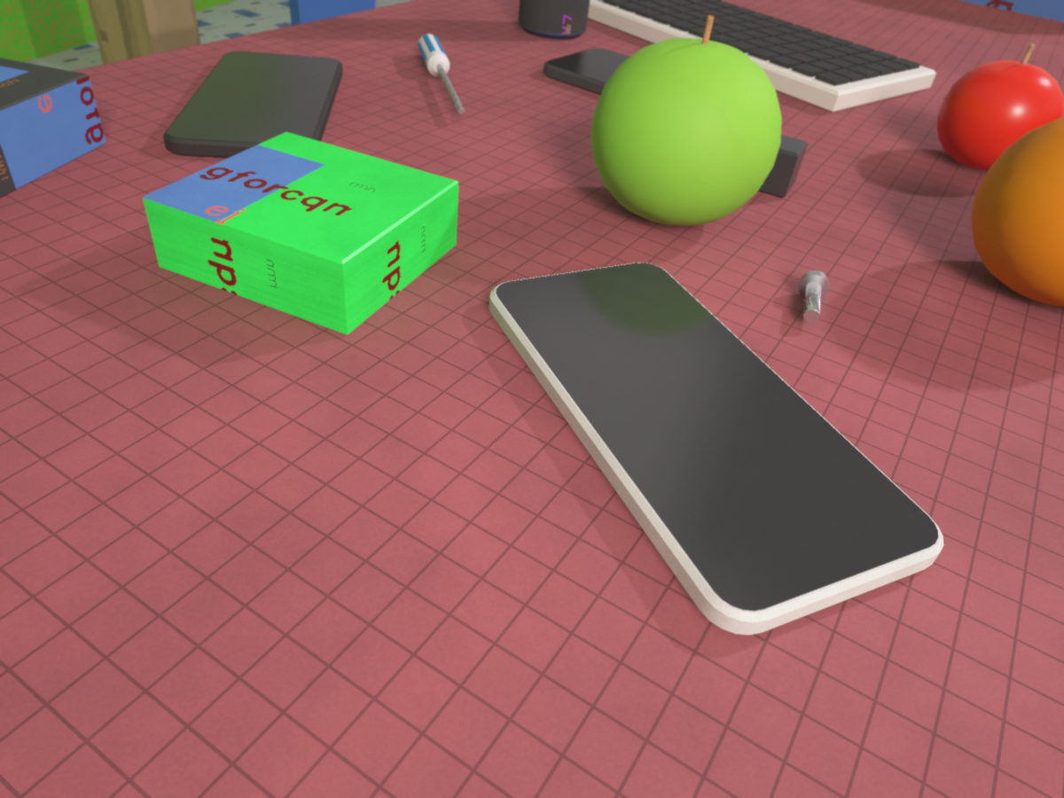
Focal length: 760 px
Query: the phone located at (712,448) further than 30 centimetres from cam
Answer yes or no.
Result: no
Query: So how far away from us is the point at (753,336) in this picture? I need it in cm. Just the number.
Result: 28.0
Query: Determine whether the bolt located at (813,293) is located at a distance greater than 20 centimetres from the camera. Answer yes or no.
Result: yes
